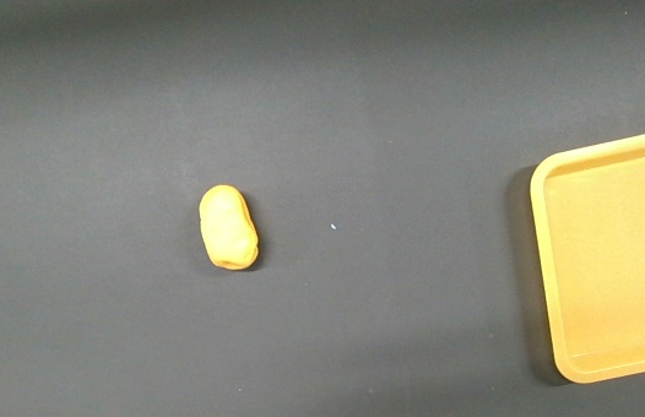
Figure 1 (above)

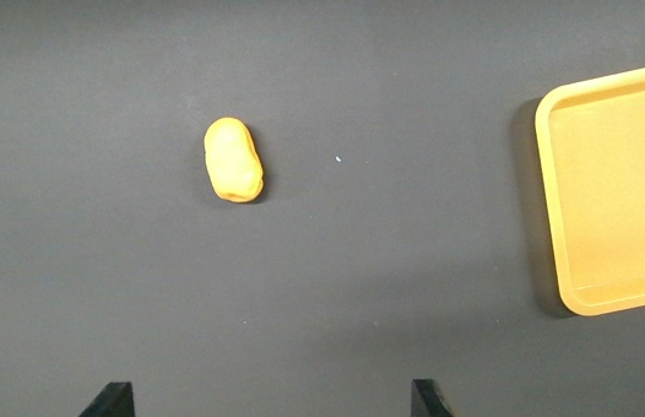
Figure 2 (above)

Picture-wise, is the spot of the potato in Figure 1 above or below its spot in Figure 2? below
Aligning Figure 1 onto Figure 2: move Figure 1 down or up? up
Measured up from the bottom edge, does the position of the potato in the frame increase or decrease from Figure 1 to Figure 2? increase
